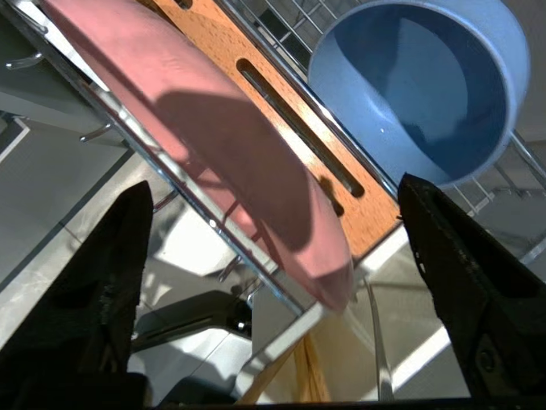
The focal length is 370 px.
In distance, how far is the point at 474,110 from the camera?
0.222 metres

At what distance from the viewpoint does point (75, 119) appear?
0.485m

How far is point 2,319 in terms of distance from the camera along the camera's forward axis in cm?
83.7

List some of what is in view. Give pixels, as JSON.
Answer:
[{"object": "slotted wooden strip", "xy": [319, 165]}, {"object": "pink plate", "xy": [183, 102]}, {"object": "pale-blue bowl", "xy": [417, 91]}]

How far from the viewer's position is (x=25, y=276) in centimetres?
83.0

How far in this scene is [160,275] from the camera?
0.866 m

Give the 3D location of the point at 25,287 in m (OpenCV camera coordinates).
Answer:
(-0.584, 0.194, 0.834)

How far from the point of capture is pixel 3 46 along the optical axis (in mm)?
334

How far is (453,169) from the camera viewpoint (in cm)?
23.2

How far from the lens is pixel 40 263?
2.724 ft
